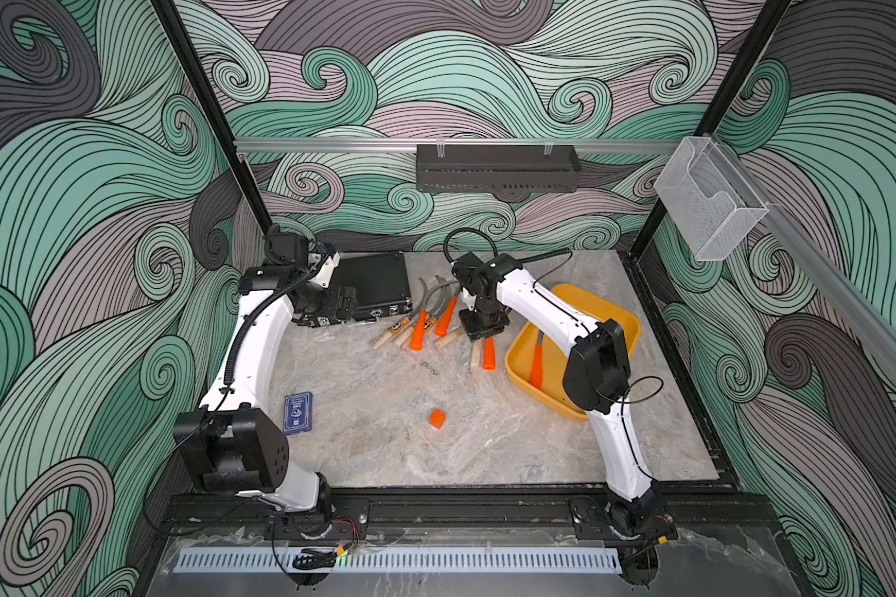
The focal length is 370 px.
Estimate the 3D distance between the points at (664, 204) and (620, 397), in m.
0.607
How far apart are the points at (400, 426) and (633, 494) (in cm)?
48.7
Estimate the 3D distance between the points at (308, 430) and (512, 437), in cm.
46.9
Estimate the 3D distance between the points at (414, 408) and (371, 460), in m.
0.148
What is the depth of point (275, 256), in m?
0.622
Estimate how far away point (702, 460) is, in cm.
82.8
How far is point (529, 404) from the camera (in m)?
0.909
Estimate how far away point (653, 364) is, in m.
0.981
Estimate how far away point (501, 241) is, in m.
1.249
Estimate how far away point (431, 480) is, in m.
0.799
